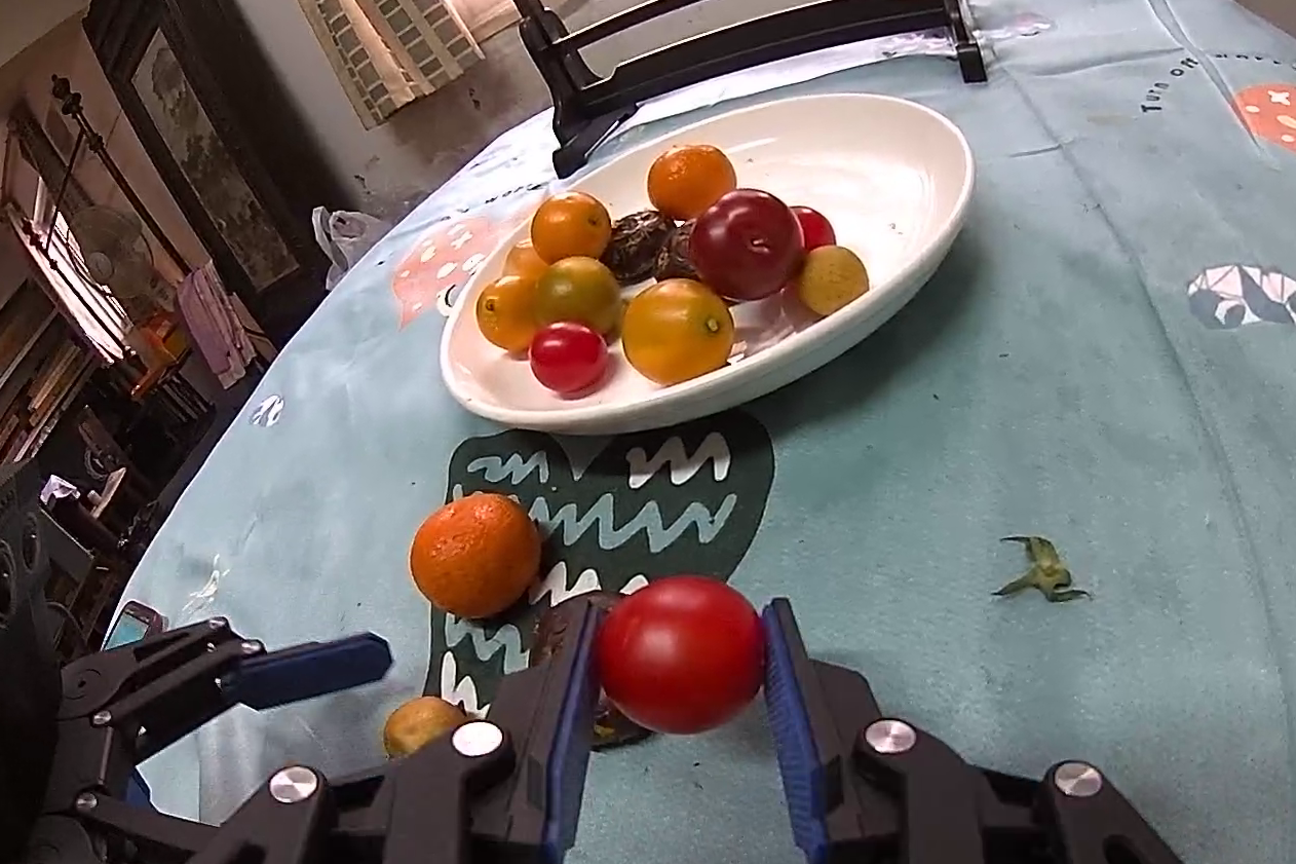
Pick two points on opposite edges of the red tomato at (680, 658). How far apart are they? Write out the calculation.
True span ≈ 2.9 cm
Endpoints: (680, 576), (680, 734)
Span in pixels = 734 − 576 = 158 px
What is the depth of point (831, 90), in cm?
39.9
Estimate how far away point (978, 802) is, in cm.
6.4
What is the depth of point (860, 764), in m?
0.076
